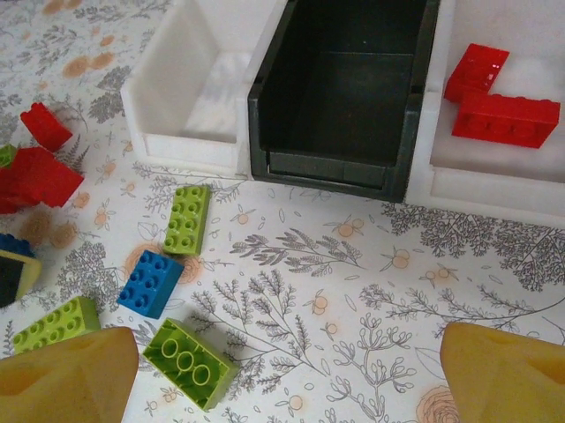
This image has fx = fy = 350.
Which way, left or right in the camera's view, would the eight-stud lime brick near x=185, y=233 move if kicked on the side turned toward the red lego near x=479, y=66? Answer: Left.
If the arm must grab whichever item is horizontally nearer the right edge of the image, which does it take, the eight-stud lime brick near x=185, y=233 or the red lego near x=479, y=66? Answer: The red lego.
